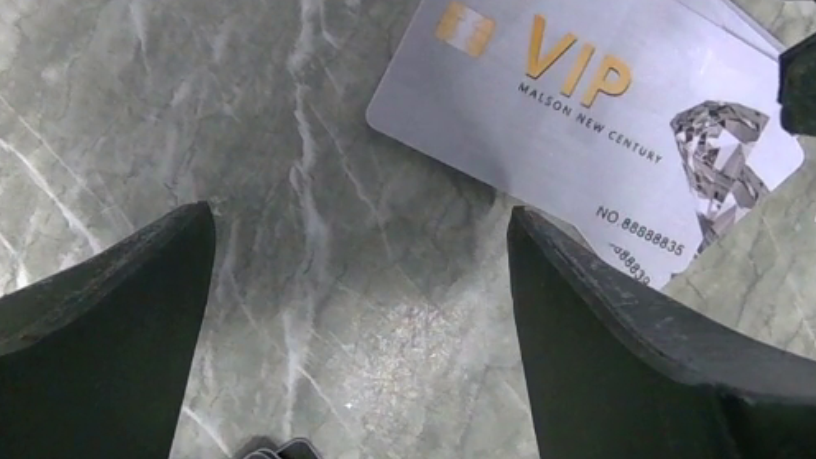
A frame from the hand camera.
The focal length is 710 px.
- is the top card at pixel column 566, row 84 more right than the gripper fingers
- yes
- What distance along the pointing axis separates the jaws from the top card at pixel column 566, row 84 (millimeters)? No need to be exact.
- 26 mm ahead.
